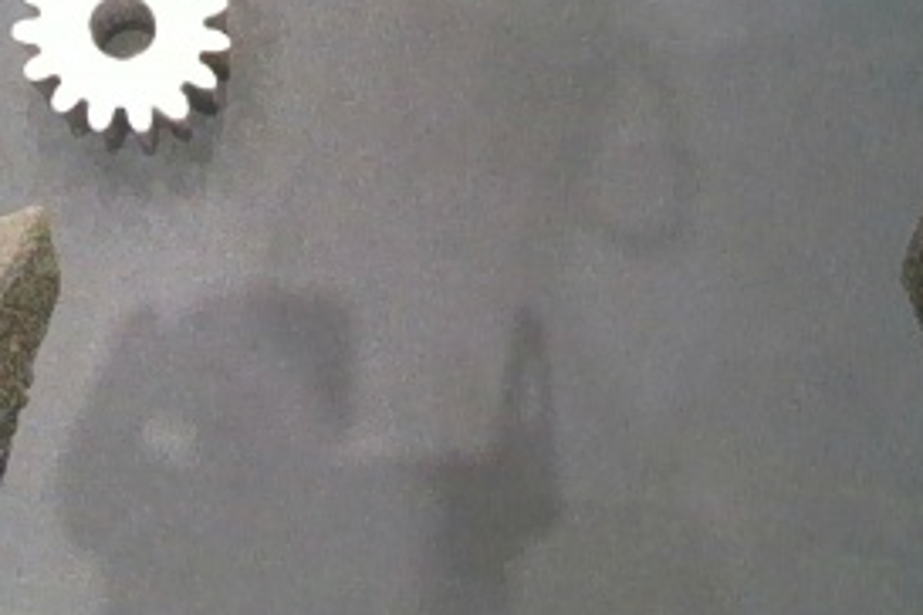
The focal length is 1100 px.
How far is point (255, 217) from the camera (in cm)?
29.3
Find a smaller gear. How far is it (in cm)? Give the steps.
Location: (120, 35)
Edges: (35, 14), (228, 44)
Span in pixels = sqrt((228 - 35)^2 + (44 - 14)^2) = 195 px
Actual span ≈ 4.5 cm
Depth = focal length * actual span / span in pixels = 1100 * 4.5 / 195 = 25.4 cm
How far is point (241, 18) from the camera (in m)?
0.292
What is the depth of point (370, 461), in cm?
29.8
